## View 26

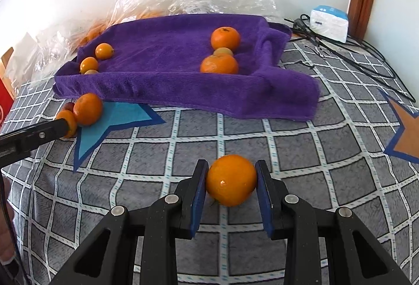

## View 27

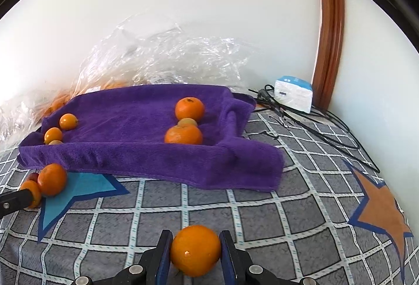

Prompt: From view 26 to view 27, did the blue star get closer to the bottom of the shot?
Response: yes

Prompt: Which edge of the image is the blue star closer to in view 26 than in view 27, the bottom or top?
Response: top

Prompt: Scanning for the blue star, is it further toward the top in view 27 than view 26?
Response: no

